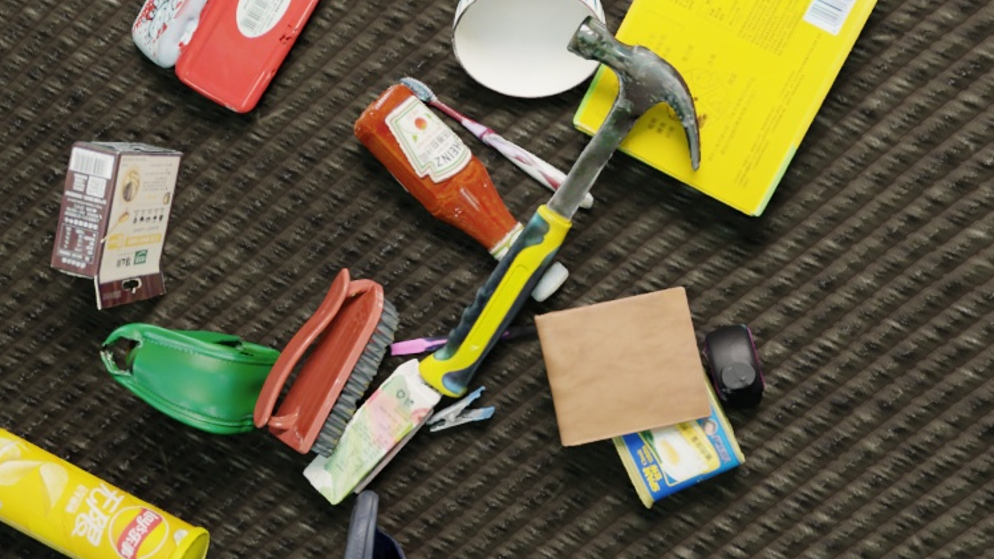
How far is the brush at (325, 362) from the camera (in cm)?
97.5
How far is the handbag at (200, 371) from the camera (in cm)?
98.6
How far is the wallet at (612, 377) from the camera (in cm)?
90.9
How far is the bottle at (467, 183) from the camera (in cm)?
96.8
